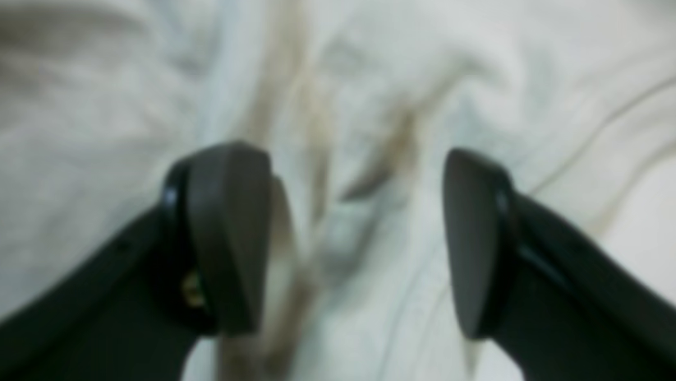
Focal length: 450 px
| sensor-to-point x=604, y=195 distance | 14.7 centimetres |
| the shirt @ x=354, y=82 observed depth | 14.6 centimetres |
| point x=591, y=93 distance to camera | 14.8 centimetres |
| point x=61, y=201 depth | 14.1 centimetres |
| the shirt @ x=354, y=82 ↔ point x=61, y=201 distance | 9.8 centimetres |
